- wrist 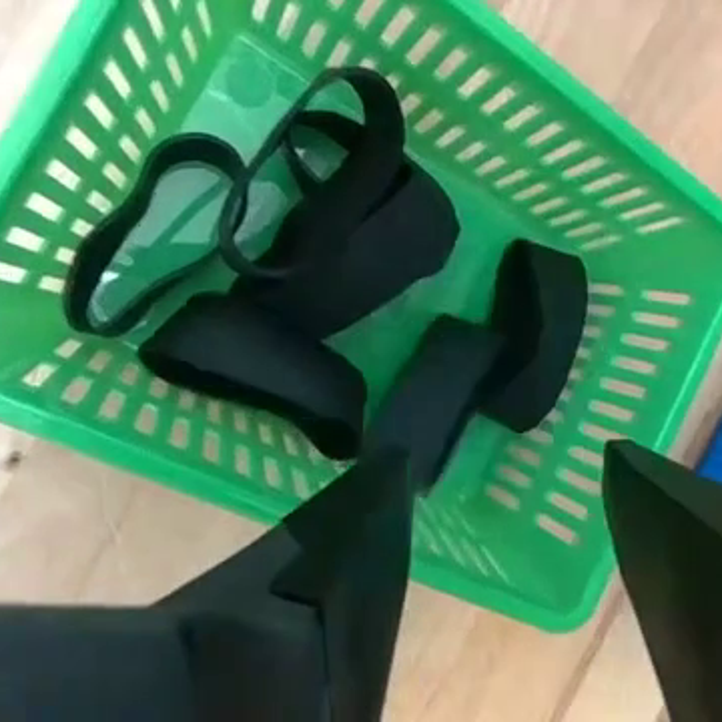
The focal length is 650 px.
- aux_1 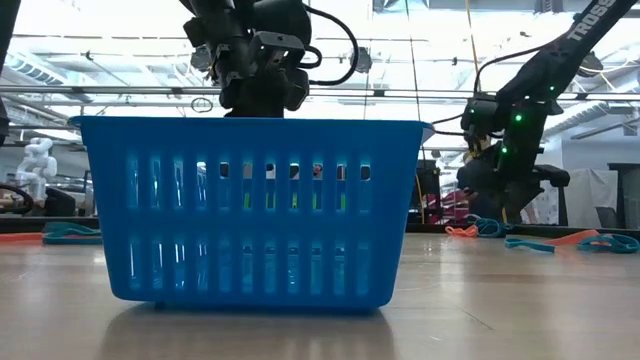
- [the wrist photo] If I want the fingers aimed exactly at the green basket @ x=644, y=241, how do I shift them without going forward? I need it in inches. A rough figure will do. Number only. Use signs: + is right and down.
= 2, -1
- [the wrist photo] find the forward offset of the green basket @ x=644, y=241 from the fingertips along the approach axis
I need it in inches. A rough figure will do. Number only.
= 3
